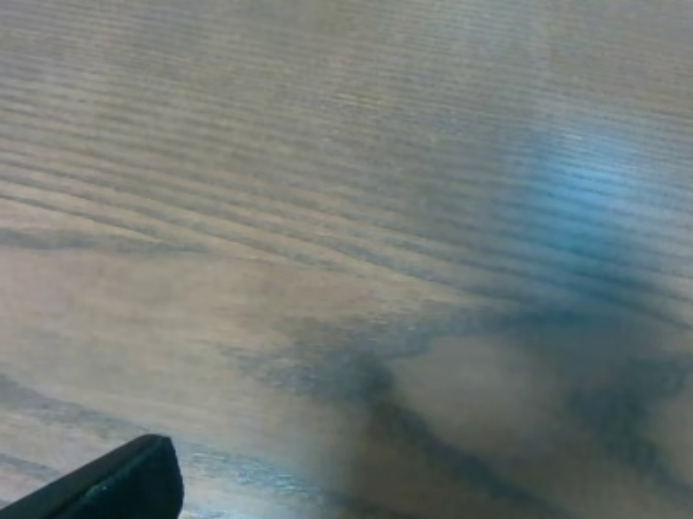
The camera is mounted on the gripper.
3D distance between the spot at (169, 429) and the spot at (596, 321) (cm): 15
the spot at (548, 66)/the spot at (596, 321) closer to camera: spot at (596, 321)
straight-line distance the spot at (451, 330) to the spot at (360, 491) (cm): 6
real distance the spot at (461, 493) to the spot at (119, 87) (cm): 22
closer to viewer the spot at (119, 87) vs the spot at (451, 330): spot at (451, 330)
